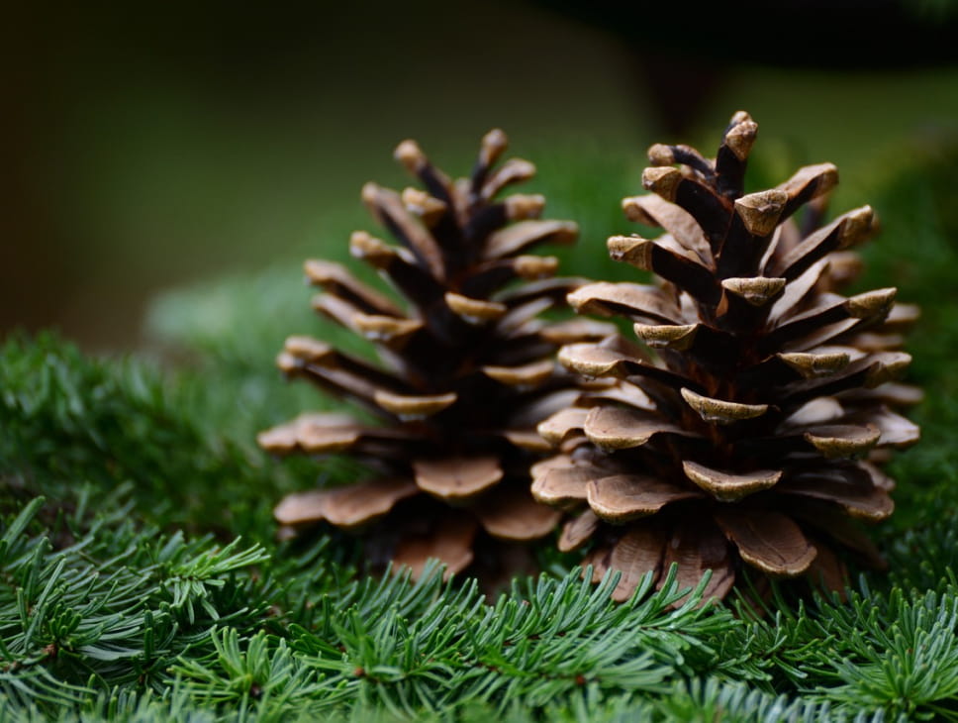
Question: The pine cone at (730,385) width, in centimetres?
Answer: 5.8 cm.

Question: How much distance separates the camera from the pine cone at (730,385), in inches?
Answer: 7.8 in.

